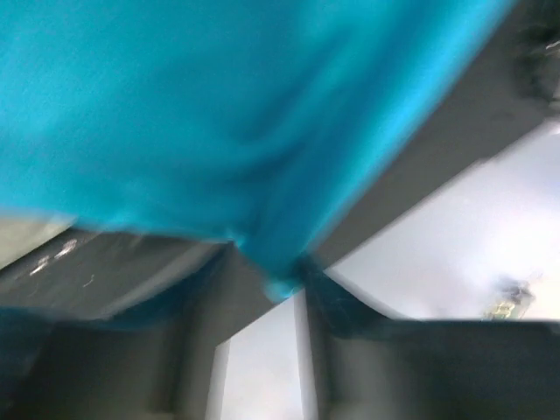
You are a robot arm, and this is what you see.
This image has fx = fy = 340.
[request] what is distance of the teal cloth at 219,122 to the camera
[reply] Its depth is about 12.8 cm.
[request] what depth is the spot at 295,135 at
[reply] The spot at 295,135 sits about 14.3 cm away.
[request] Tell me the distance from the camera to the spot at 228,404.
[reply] Depth: 27.0 cm.
